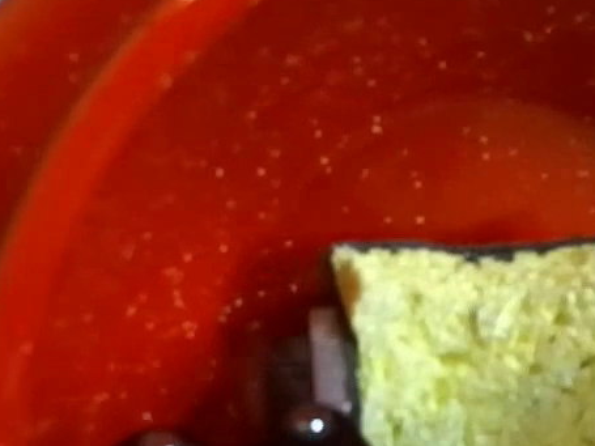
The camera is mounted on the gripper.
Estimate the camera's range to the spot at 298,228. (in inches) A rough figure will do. 7 in
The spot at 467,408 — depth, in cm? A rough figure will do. 15 cm
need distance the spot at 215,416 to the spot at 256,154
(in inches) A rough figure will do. 2 in
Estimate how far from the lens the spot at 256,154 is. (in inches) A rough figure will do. 6 in
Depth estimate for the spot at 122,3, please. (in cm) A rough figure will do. 14 cm
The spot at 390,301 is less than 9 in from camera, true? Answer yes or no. yes
